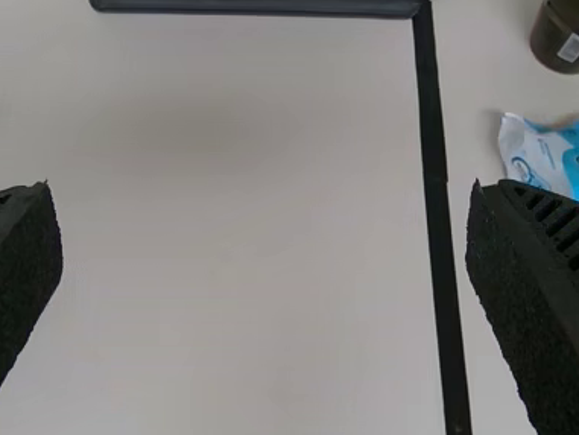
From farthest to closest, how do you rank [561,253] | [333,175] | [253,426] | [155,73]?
[155,73] > [333,175] > [253,426] > [561,253]

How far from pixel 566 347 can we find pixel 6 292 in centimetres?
8.2

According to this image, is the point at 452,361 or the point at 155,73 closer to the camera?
the point at 452,361

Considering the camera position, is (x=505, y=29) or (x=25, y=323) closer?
(x=25, y=323)

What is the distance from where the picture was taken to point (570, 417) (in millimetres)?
75

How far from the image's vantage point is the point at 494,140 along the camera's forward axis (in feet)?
1.60

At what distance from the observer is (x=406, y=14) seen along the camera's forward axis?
52.6 centimetres

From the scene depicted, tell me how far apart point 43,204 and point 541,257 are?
0.279 feet

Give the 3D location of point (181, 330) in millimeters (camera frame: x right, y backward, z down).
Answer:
(-77, -437, 80)

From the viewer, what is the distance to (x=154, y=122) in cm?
49.4

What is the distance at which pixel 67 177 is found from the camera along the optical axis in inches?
18.79

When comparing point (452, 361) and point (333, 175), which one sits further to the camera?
point (333, 175)

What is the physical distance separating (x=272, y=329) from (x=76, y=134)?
22.6cm

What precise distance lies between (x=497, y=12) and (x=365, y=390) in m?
0.36

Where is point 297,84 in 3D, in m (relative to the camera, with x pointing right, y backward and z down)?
(0.007, -0.507, -0.115)

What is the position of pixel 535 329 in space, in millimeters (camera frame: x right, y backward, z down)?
(35, -85, 16)

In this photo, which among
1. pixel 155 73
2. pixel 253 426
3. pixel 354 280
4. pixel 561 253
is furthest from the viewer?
pixel 155 73

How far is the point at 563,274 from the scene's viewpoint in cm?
8.3

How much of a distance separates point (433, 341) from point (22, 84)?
396mm

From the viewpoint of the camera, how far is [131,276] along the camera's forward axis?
0.45 meters

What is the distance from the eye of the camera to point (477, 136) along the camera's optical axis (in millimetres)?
489

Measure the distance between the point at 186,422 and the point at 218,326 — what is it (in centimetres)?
6.6

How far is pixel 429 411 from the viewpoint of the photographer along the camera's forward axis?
41.7cm
